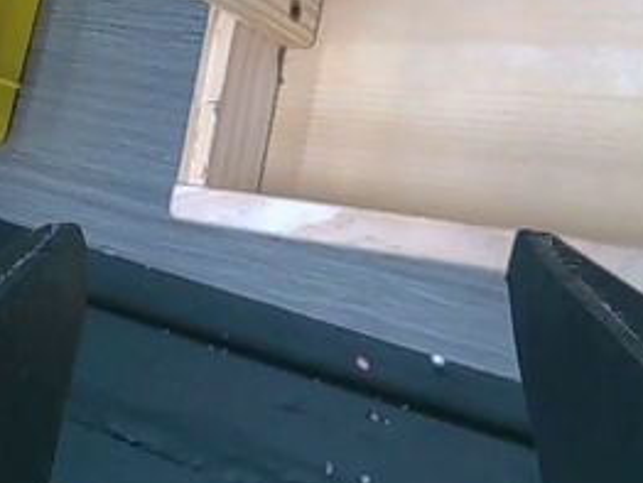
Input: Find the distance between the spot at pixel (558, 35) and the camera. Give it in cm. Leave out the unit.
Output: 41
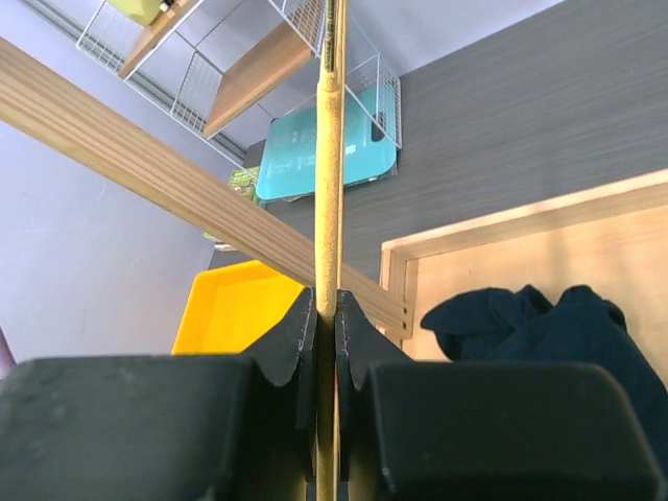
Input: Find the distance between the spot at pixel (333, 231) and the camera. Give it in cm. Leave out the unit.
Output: 11
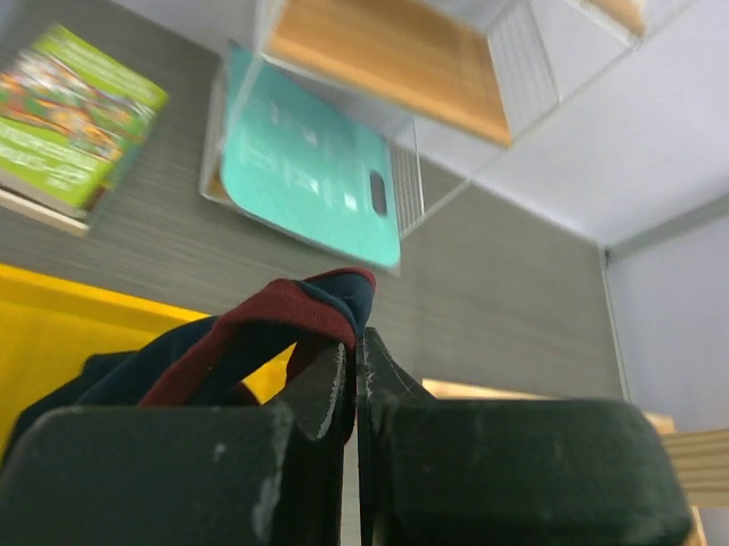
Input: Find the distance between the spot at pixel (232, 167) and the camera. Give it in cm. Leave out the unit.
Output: 50
